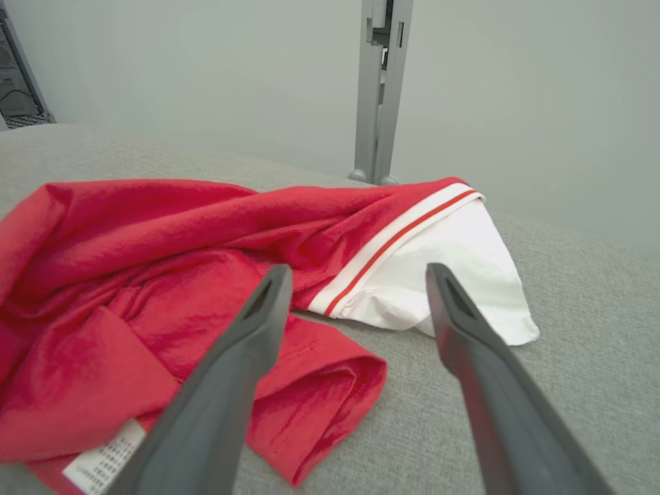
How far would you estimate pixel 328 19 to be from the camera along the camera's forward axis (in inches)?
21.78

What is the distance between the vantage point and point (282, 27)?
0.59 meters

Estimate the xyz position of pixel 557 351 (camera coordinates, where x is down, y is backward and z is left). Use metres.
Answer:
(0.065, -0.202, -0.141)

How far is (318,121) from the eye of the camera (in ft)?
2.18

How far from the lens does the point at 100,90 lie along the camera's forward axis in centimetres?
85.8

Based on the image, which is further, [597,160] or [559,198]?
[559,198]

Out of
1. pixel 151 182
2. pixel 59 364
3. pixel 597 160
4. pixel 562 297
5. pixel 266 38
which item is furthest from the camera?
pixel 266 38

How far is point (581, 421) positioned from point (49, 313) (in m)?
0.29

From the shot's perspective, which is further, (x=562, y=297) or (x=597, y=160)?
(x=597, y=160)

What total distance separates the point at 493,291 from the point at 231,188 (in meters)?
0.18

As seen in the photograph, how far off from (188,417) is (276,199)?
0.15 meters

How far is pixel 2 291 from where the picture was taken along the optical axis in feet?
0.46

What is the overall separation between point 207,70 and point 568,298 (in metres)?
0.75

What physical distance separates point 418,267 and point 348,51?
0.50m

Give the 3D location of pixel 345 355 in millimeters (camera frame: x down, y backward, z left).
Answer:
(52, -163, -8)

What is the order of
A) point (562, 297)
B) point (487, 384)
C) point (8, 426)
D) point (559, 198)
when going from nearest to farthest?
1. point (487, 384)
2. point (8, 426)
3. point (562, 297)
4. point (559, 198)

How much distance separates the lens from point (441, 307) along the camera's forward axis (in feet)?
0.29

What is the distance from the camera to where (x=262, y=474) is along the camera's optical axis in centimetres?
15.1

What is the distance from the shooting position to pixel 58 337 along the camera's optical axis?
6.76 inches

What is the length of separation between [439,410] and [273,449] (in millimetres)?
85

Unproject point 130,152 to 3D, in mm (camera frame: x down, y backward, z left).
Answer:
(-115, -418, 242)

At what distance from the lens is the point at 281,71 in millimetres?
637

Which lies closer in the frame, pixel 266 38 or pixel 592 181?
pixel 592 181
